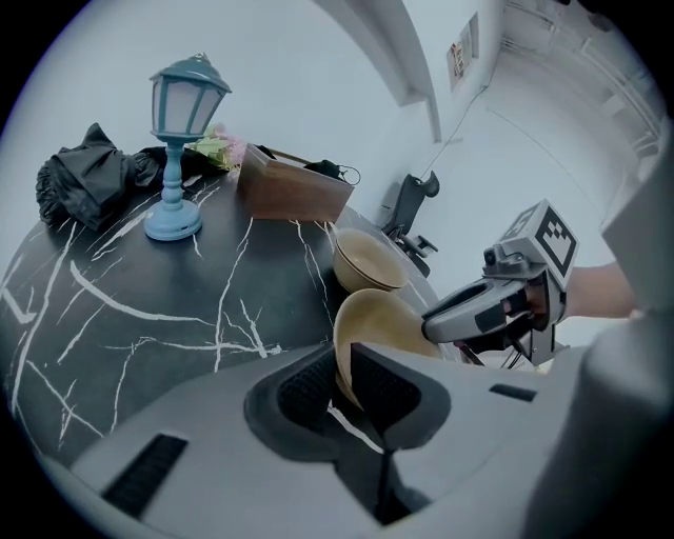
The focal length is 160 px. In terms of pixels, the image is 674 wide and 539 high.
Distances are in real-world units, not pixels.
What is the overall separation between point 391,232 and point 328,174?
1038 millimetres

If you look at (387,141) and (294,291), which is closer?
(294,291)

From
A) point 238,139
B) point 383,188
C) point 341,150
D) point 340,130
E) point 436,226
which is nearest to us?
point 238,139

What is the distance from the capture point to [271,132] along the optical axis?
0.421m

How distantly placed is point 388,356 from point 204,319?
13.9 centimetres

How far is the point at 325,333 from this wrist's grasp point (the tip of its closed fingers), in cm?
4.9

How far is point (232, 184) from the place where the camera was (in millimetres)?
283

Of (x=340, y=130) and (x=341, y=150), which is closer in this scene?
(x=340, y=130)

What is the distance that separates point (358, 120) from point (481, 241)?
4.669 feet

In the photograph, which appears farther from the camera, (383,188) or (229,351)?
(383,188)

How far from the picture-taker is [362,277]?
0.173 meters

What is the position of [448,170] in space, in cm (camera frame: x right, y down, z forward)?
(101.1, -89.4, 115.9)

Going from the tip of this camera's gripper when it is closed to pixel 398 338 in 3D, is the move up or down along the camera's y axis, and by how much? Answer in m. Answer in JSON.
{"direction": "down", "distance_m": 0.022}

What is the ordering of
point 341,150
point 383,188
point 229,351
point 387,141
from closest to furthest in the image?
point 229,351, point 341,150, point 387,141, point 383,188

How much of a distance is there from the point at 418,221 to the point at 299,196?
1507mm

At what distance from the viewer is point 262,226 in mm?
230

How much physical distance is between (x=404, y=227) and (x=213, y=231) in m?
1.457

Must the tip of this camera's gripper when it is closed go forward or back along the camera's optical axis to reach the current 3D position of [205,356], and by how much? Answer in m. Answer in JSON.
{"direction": "back", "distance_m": 0.024}

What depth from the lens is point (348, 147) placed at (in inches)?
27.92

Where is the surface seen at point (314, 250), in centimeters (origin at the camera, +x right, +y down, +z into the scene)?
(-3.9, -2.6, 25.1)

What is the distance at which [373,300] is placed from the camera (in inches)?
5.91

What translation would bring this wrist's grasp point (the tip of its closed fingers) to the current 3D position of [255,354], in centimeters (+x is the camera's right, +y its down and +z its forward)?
(-7.3, 1.6, -0.3)

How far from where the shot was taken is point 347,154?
0.737m

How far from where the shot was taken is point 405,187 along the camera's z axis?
1076 millimetres

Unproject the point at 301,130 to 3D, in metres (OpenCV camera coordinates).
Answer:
(-0.142, -0.525, 0.489)

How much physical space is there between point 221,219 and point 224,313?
152 mm

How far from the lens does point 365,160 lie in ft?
2.803
